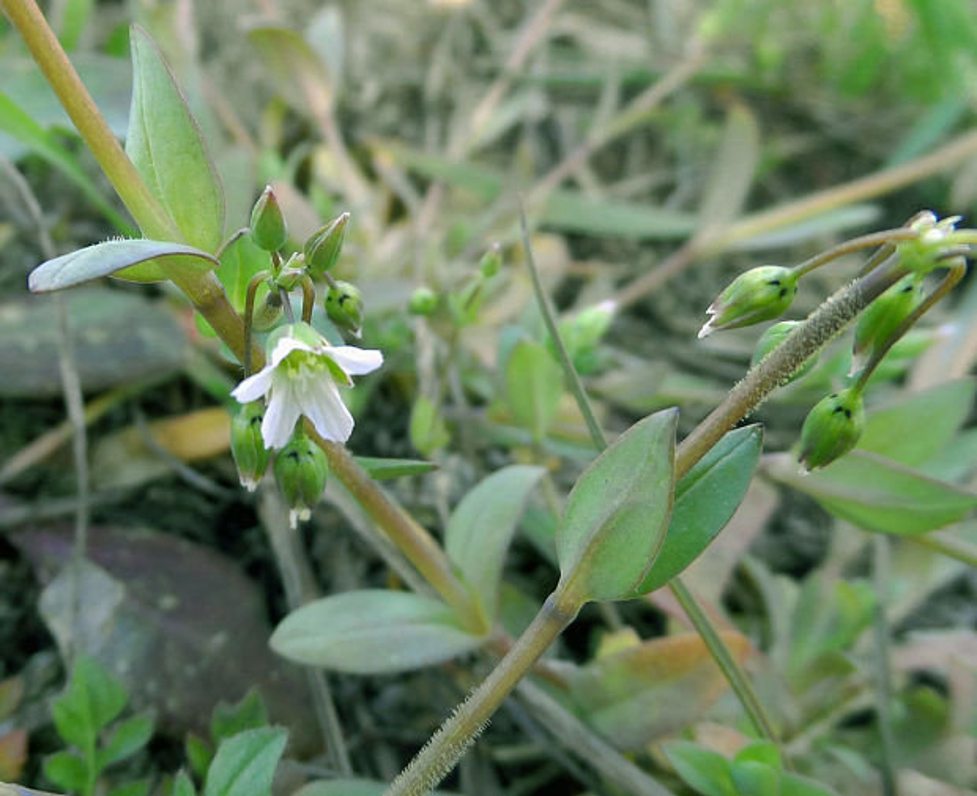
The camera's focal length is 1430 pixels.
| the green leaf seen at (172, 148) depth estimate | 6.9 cm. |
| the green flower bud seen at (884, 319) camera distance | 6.4 cm. |
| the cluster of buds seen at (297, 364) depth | 6.7 cm. |
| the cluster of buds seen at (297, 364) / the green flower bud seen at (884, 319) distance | 2.7 cm. |
